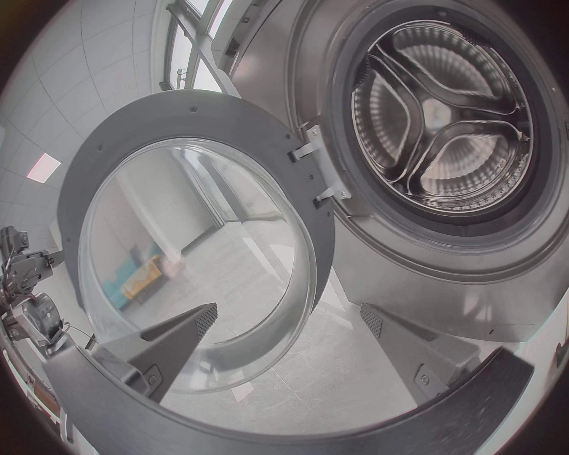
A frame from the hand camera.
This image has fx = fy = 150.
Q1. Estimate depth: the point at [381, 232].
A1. 24.1 centimeters

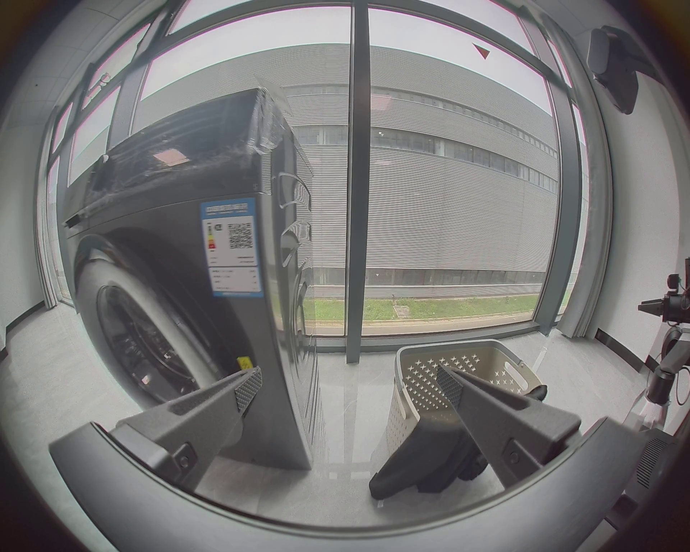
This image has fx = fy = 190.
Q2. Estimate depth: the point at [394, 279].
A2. 90.1 centimeters

